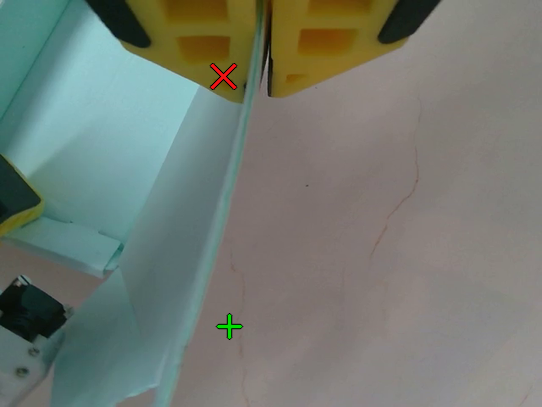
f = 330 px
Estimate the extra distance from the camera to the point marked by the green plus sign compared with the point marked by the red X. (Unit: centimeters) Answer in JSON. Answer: {"estimate_cm": 16.6}
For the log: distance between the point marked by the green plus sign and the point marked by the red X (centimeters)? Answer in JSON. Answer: {"estimate_cm": 20.5}
